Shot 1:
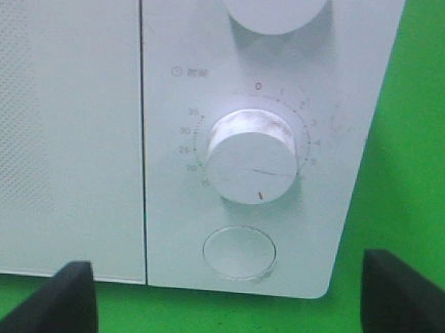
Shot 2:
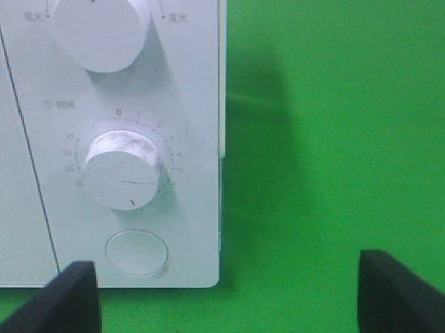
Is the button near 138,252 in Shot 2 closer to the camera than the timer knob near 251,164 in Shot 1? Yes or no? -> no
